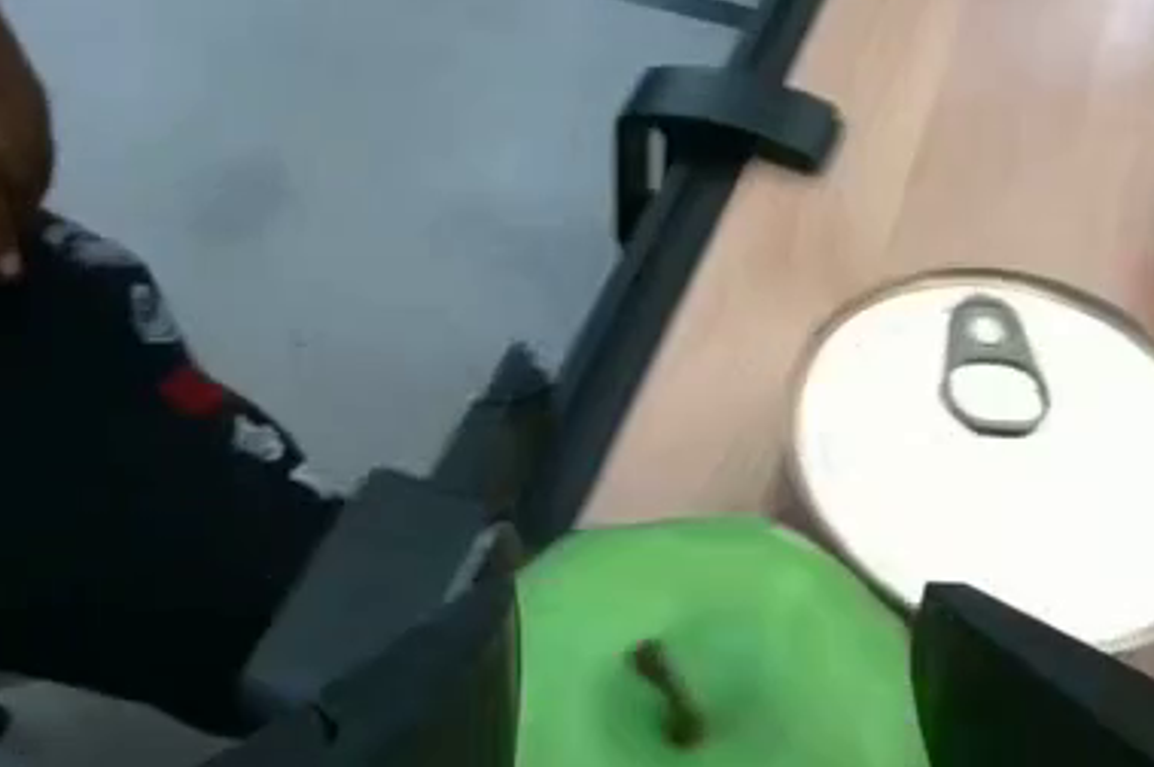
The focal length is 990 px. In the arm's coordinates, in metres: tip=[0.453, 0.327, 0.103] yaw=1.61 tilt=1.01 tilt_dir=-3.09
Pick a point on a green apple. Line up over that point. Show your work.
Green apple: at (701, 750)
Going straight down, the gripper lands at: (700, 694)
Gap right in the picture ≈ 0.000 m
Gap up in the picture ≈ -0.007 m
Picture right, in the arm's axes = (cos(yaw), sin(yaw)) = (cos(1.61), sin(1.61)) = (-0.039, 0.999)
Picture up, in the arm's axes = (-sin(yaw), cos(yaw)) = (-0.999, -0.039)
Move = gap right × picture right + gap up × picture up = 0.000 × (-0.039, 0.999) + (-0.007) × (-0.999, -0.039) = (0.007, 0.000) m
Goal = tip + move = (0.453, 0.327) + (0.007, 0.000) = (0.460, 0.327) m
Length of the move = √(0.007² + 0.000²) = 0.007 m
Lined up before moving (within 0.02 m)? 0.007 < 0.02, so yes
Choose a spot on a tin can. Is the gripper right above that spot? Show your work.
Tin can: at (1015, 461)
Going straight down, the gripper lands at: (700, 694)
Gap right in the picture ≈ 0.061 m
Gap up in the picture ≈ 0.055 m
Picture right, in the arm's axes = (cos(yaw), sin(yaw)) = (cos(1.61), sin(1.61)) = (-0.039, 0.999)
Picture up, in the arm's axes = (-sin(yaw), cos(yaw)) = (-0.999, -0.039)
Move = gap right × picture right + gap up × picture up = 0.061 × (-0.039, 0.999) + 0.055 × (-0.999, -0.039) = (-0.057, 0.059) m
Goal = tip + move = (0.453, 0.327) + (-0.057, 0.059) = (0.396, 0.386) m
Length of the move = √((-0.057)² + 0.059²) = 0.082 m
Lined up (within 0.02 m)? 0.082 ≥ 0.02, so no
